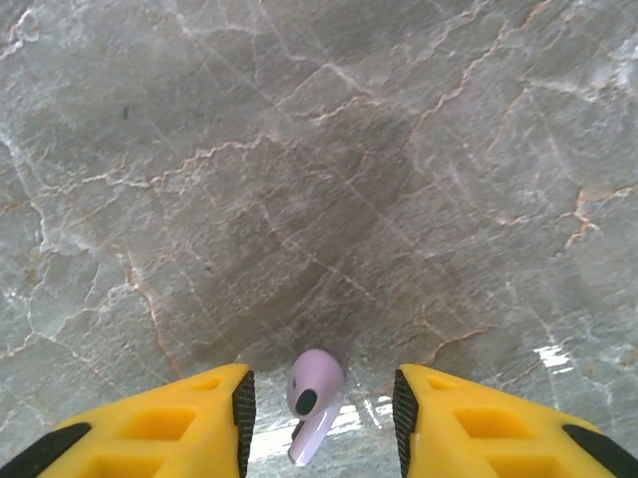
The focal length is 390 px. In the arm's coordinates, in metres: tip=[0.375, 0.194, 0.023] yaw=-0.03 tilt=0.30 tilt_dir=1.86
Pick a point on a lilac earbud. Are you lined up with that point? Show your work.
Lilac earbud: at (315, 380)
Going straight down, the gripper lands at: (324, 382)
Error right in the picture: about -0.002 m
Error up in the picture: about 0.001 m
Picture right, in the arm's axes = (cos(yaw), sin(yaw)) = (cos(-0.03), sin(-0.03)) = (1.000, -0.030)
Picture up, in the arm's axes = (-sin(yaw), cos(yaw)) = (0.030, 1.000)
Move = error right * picture right + error up * picture up = -0.002 * (1.000, -0.030) + 0.001 * (0.030, 1.000) = (-0.002, 0.001) m
New position = tip + move = (0.375, 0.194) + (-0.002, 0.001) = (0.373, 0.195) m
Distance to move = sqrt((-0.002)^2 + 0.001^2) = 0.002 m
Lined up (within 0.02 m)? 0.002 < 0.02, so yes
